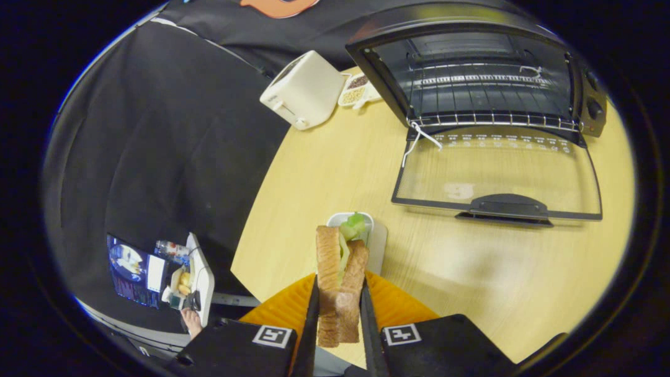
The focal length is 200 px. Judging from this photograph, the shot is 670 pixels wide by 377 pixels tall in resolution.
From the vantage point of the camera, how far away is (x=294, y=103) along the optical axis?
1.291ft

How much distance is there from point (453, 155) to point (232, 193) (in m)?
0.92

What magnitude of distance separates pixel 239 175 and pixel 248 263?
1.965 feet

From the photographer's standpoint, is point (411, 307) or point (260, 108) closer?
point (411, 307)

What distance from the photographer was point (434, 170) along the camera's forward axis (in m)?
0.25

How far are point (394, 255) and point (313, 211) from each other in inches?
7.02

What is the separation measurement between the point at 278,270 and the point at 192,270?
0.61 metres

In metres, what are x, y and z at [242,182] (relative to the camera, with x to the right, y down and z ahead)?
(-0.449, -0.036, 0.894)

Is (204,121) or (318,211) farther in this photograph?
(204,121)

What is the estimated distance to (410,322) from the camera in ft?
0.22

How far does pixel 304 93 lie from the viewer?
379mm

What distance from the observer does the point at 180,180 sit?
709 millimetres

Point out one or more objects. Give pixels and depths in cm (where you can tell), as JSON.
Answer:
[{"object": "toaster oven", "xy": [477, 72]}, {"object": "brown toasted sandwich", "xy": [340, 279], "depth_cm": 11.5}, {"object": "small white tray", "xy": [377, 242]}]

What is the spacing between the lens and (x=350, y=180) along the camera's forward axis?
342 mm

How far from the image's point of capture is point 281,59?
2.044 feet

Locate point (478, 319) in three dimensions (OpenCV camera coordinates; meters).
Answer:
(0.156, 0.161, 0.123)

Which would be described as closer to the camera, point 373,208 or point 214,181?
point 373,208

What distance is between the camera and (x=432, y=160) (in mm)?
259
